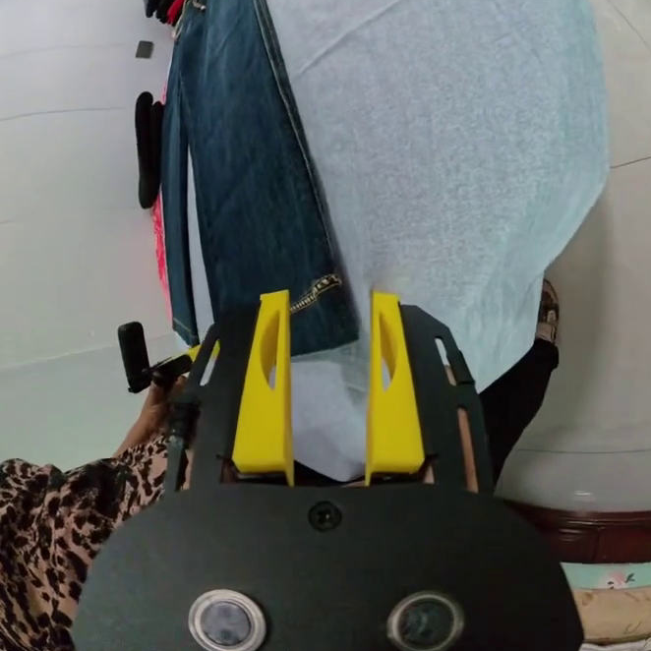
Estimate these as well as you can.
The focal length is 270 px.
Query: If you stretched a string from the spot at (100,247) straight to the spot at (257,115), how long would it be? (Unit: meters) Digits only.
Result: 0.964
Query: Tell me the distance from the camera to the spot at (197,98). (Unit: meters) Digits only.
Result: 0.341
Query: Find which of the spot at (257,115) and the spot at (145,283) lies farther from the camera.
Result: spot at (145,283)
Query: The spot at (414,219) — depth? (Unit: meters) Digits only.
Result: 0.132
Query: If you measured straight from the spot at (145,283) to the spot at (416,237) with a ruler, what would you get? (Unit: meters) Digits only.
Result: 1.081
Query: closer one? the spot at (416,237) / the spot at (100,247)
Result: spot at (416,237)
